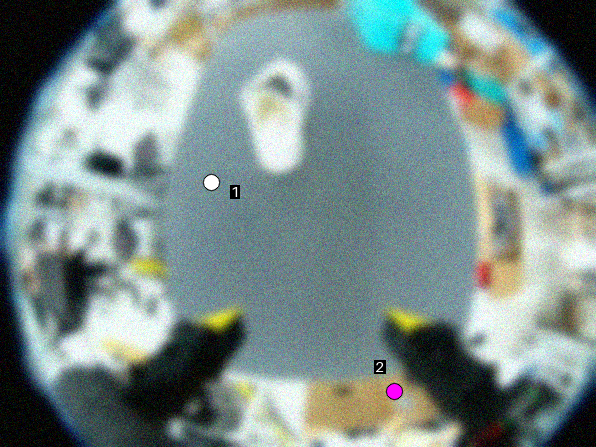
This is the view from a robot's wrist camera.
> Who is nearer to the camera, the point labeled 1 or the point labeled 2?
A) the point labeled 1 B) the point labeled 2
A
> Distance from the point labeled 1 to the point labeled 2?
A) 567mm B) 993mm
B
